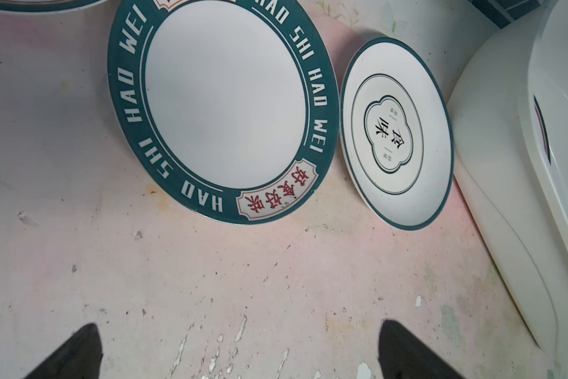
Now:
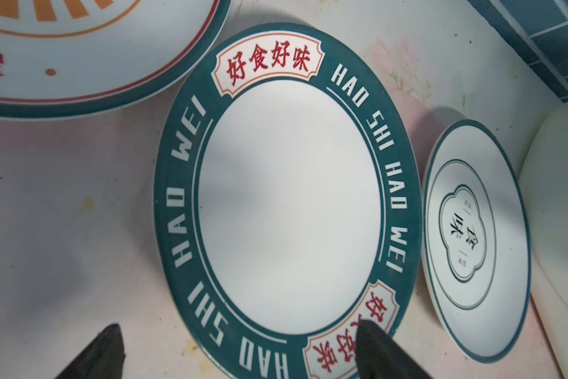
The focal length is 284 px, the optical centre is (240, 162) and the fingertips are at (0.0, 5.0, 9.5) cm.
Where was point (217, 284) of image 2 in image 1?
[163, 142]
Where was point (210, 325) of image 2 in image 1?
[157, 165]
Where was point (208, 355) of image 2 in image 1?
[157, 185]
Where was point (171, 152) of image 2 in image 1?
[118, 43]
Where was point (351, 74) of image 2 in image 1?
out of view
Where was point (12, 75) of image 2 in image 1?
out of view
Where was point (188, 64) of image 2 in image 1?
out of view
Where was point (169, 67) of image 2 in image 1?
out of view
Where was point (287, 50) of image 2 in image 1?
out of view
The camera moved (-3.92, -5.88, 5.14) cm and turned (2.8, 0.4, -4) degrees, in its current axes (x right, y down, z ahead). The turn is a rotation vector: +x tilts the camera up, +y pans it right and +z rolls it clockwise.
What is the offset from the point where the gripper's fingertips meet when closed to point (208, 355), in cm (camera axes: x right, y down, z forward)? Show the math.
Match in image 1: (157, 185)
Lens distortion: small
Without the rotation = (157, 185) rotated by (-2.8, -0.4, 4) degrees = (153, 193)
Disparity in y = 193 − 355 = -162 px
Pixels from centre = 193 − 162 = 31 px
Depth = (focal length × move down − pixels from centre × move ahead) ÷ disparity = (284 × (-5.88) − 31 × 5.14) ÷ (-162) = (-1669.92 − 159.34) ÷ (-162) = -1829.26 ÷ (-162) = 11.3 cm
Right of the camera ≈ -1.3 cm
Down from the camera ≈ 7.1 cm
Offset = (right, down, depth) − fingertips = (-1.3, 7.1, 11.3) − (0.0, 5.0, 9.5) = (-1.3, 2.1, 1.8) cm
Between the fingers? no
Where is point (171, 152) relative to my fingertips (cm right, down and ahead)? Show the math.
Match in image 1: (118, 43)
Lens distortion: small, but non-square pixels can throw off triangulation
Depth ≈ 12.2 cm
Right of the camera = (x − centre x) × depth ÷ focal length = (171 − 240) × 12.2 ÷ 284 = -3.0 cm
Down from the camera = (y − centre y) × depth ÷ focal length = (152 − 162) × 12.2 ÷ 284 = -0.4 cm
Offset = (right, down, depth) − fingertips = (-3.0, -0.4, 12.2) − (0.0, 5.0, 9.5) = (-3.0, -5.4, 2.7) cm
Between the fingers? no
